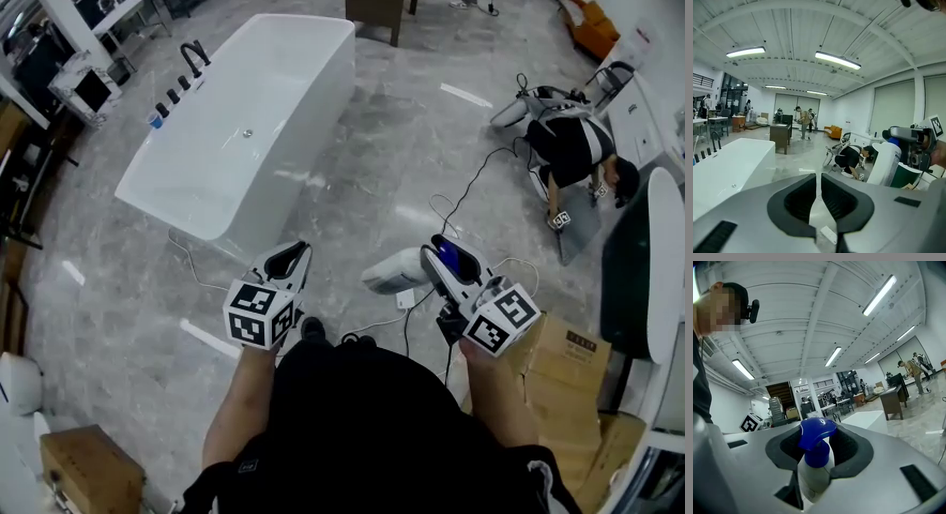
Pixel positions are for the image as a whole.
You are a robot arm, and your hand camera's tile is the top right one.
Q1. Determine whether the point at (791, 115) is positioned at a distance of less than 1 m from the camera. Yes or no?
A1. no

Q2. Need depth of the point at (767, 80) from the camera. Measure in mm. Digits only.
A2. 3988

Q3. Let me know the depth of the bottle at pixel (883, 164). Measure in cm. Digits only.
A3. 15.2

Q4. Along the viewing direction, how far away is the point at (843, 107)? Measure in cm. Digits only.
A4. 495.0

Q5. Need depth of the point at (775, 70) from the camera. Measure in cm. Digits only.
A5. 302.5

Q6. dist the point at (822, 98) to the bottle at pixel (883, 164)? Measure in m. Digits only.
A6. 5.760

